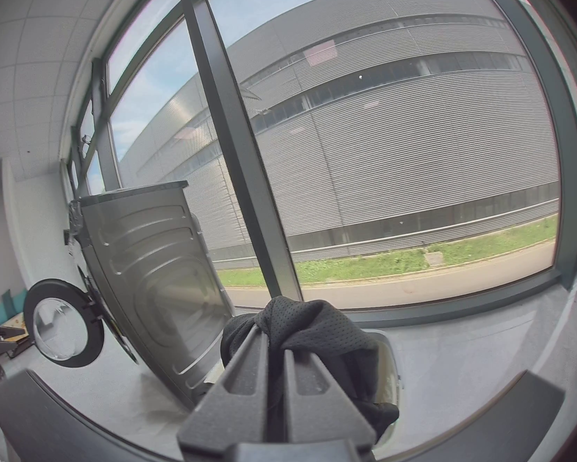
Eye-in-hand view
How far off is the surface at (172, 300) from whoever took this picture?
48.1 centimeters

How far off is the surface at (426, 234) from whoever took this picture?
62.4 centimeters

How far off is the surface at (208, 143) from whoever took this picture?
83.9 centimeters

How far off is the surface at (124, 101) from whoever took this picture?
101.3 centimeters

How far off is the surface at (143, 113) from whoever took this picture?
94.7 centimeters

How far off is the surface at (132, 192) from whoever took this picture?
41.4 centimeters

